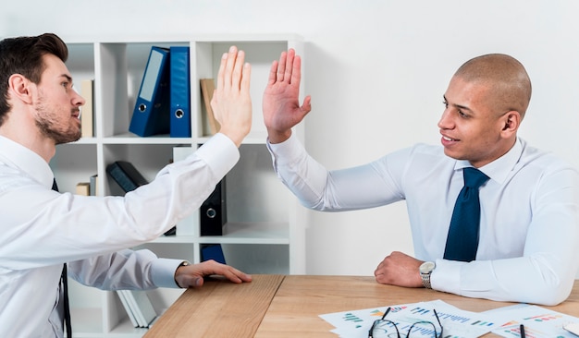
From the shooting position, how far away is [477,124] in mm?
2125

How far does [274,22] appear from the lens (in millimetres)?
3295

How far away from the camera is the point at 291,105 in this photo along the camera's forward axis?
213 centimetres

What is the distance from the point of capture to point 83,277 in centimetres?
208

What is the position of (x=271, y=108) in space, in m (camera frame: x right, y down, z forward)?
(-0.05, -0.18, 2.13)

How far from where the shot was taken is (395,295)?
174 cm

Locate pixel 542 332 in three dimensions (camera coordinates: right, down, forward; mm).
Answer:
(530, 344, 1488)

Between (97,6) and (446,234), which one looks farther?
(97,6)

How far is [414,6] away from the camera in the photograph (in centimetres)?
323

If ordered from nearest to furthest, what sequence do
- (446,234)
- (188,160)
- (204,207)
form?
1. (188,160)
2. (446,234)
3. (204,207)

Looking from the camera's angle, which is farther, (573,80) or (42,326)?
(573,80)

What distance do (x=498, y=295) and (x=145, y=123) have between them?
1888 millimetres

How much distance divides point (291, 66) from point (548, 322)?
1.00 m

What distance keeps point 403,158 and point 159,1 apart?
1569 millimetres

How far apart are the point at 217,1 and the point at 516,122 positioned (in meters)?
1.68

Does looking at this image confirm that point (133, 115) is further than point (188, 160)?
Yes

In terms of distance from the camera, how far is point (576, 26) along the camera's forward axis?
124 inches

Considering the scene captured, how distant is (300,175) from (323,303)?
66cm

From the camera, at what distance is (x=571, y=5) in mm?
3152

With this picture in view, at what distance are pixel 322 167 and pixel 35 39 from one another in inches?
38.4

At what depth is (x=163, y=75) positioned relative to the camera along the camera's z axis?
3.10 meters

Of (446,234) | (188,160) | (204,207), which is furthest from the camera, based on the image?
(204,207)

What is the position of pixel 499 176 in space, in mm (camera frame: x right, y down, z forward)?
(622, 23, 2100)
